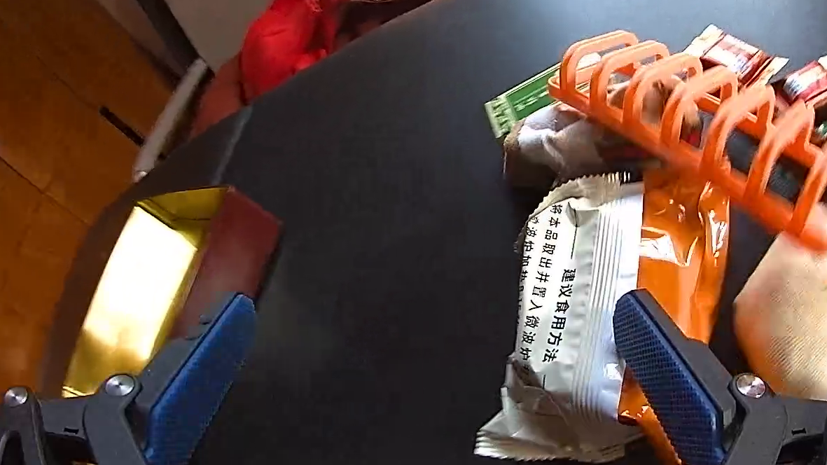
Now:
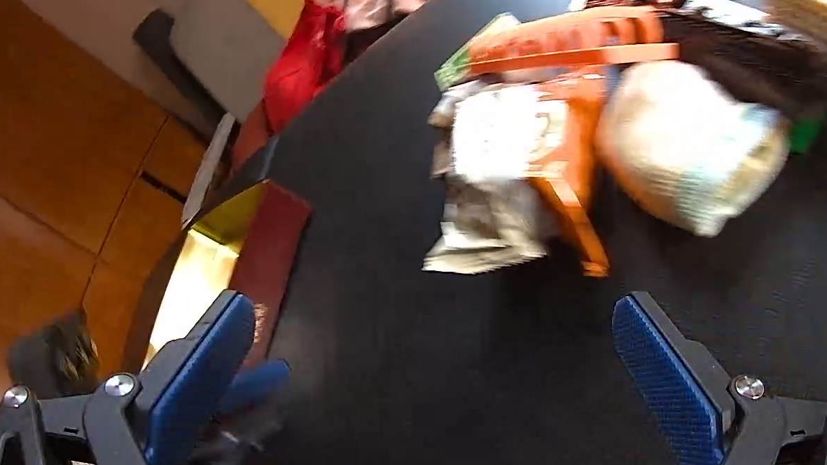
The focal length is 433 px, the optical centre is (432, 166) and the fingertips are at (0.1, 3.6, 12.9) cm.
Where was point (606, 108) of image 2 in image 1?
[758, 270]
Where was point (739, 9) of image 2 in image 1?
out of view
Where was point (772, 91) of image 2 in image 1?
out of view
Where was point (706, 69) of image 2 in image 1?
out of view
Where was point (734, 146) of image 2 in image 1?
out of view
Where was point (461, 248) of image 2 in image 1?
[525, 440]
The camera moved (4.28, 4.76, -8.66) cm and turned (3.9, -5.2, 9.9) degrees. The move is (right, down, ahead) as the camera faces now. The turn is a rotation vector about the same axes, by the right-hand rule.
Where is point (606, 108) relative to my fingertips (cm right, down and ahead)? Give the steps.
In image 1: (758, 270)
Lens distortion: too large to triangulate
Depth ≈ 18.9 cm
Right of the camera ≈ 8.1 cm
Down from the camera ≈ -2.7 cm
From the fingertips = (right, down, depth) - fingertips = (8.1, -2.7, 18.9) - (0.1, 3.6, 12.9) = (8.0, -6.3, 6.0) cm
Between the fingers? no
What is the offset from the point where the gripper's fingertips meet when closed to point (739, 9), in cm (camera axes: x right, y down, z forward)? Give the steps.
In image 1: out of view, so can't triangulate
Depth ≈ 17.4 cm
Right of the camera ≈ 16.2 cm
Down from the camera ≈ -8.3 cm
From the fingertips = (right, down, depth) - fingertips = (16.2, -8.3, 17.4) - (0.1, 3.6, 12.9) = (16.1, -11.9, 4.5) cm
Between the fingers? no
